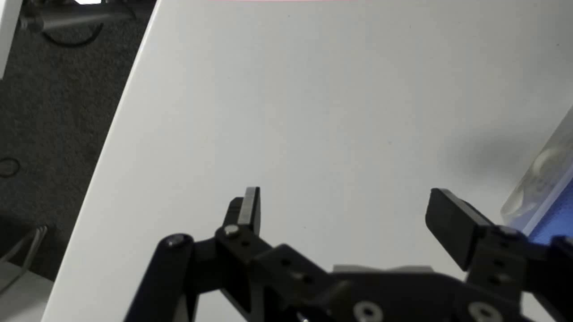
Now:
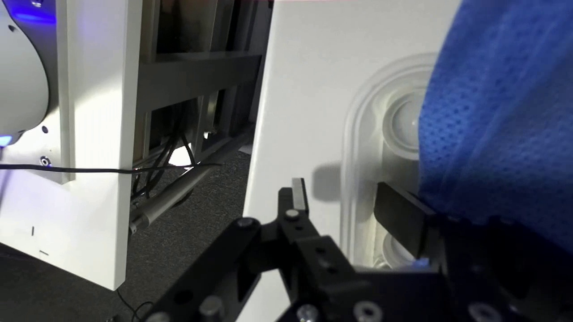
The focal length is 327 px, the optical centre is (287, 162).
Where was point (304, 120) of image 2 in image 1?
out of view
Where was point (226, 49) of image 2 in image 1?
out of view
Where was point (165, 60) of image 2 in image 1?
out of view
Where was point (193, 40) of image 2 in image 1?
out of view
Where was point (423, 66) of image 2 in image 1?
out of view
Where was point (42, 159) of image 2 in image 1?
out of view
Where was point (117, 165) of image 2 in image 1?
out of view
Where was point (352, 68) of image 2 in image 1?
out of view
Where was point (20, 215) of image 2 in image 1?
out of view
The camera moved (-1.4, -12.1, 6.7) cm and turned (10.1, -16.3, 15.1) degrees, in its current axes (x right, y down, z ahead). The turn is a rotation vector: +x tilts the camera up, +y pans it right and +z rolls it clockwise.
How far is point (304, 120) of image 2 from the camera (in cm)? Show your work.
Same point in image 1: out of view, so can't triangulate
Estimated depth ≈ 17.5 cm
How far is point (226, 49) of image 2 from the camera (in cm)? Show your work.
Same point in image 1: out of view, so can't triangulate
Estimated depth ≈ 83.5 cm
